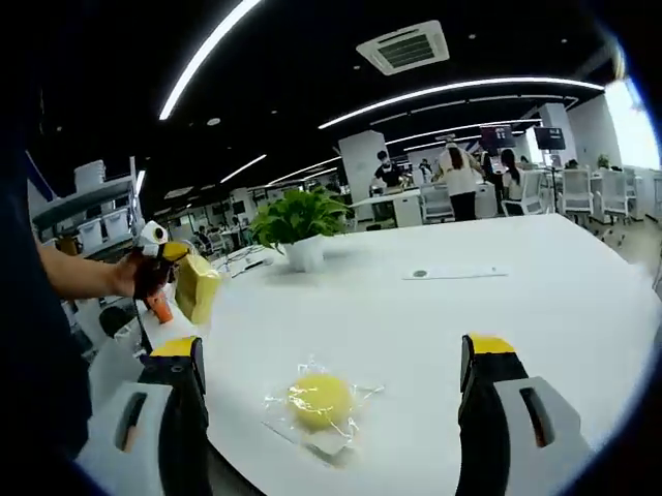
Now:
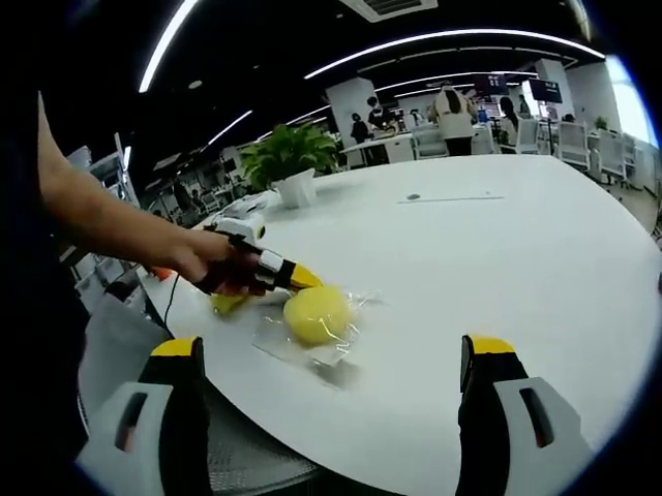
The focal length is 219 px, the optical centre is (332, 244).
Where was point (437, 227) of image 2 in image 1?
[441, 312]
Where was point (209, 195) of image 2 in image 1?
[216, 234]
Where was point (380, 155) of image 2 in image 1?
[387, 211]
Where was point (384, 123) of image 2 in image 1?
[393, 179]
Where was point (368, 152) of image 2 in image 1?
[376, 207]
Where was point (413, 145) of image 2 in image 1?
[420, 202]
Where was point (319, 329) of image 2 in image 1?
[322, 418]
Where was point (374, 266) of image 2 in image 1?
[378, 353]
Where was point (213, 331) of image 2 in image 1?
[215, 395]
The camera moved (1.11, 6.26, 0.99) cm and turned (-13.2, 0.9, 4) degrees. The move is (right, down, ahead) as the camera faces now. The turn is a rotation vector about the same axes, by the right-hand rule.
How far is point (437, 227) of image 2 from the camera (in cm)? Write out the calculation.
Match in image 1: (441, 312)
Lens distortion: too large to triangulate
Depth: about 39.3 cm
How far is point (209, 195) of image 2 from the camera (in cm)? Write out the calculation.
Match in image 1: (216, 234)
Lens distortion: too large to triangulate
Depth: about 498.3 cm
